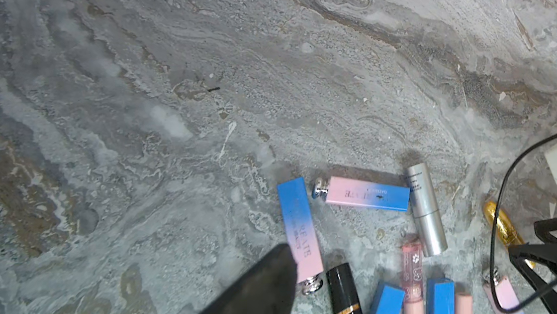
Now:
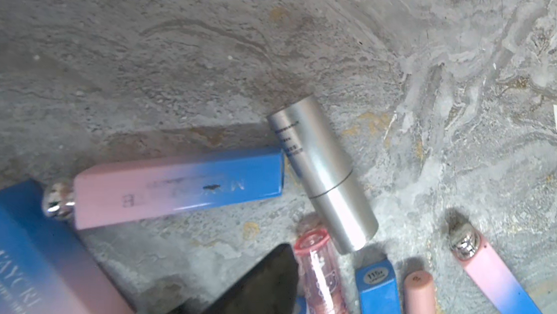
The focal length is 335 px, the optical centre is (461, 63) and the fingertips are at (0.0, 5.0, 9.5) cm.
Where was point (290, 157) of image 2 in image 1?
[413, 191]
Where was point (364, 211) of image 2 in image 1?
[441, 234]
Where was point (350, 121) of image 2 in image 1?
[437, 183]
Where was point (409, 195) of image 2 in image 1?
[461, 238]
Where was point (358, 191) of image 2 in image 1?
[439, 222]
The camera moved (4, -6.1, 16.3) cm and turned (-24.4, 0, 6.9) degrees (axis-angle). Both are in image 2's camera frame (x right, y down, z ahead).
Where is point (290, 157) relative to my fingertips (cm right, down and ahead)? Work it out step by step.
In image 1: (413, 191)
Lens distortion: small
Corrected for the turn = (413, 191) rotated by (24.4, 0, -6.9) degrees = (423, 47)
Disparity in x = 423 - 290 = 133 px
Pixels from centre = 423 - 461 = -38 px
Depth = (focal length · move right - pixels from centre · move ahead) / disparity = (335 · 4 - (-38) · 16.3) / 133 = (1340 - (-619.4)) / 133 = 1959.4 / 133 = 14.7 cm
Right of the camera ≈ -7.5 cm
Down from the camera ≈ 3.8 cm
From the fingertips = (right, down, depth) - fingertips = (-7.5, 3.8, 14.7) - (0.0, 5.0, 9.5) = (-7.5, -1.2, 5.2) cm
Between the fingers? no
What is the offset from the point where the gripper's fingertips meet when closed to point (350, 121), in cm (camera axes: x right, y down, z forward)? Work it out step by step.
In image 1: (437, 183)
Lens distortion: small
Corrected for the turn = (437, 183) rotated by (24.4, 0, -6.9) degrees = (444, 38)
Disparity in x = 444 - 350 = 94 px
Pixels from centre = 444 - 461 = -17 px
Depth = (focal length · move right - pixels from centre · move ahead) / disparity = (335 · 4 - (-17) · 16.3) / 94 = (1340 - (-277.1)) / 94 = 1617.1 / 94 = 17.2 cm
Right of the camera ≈ -5.7 cm
Down from the camera ≈ 2.7 cm
From the fingertips = (right, down, depth) - fingertips = (-5.7, 2.7, 17.2) - (0.0, 5.0, 9.5) = (-5.7, -2.3, 7.7) cm
Between the fingers? no
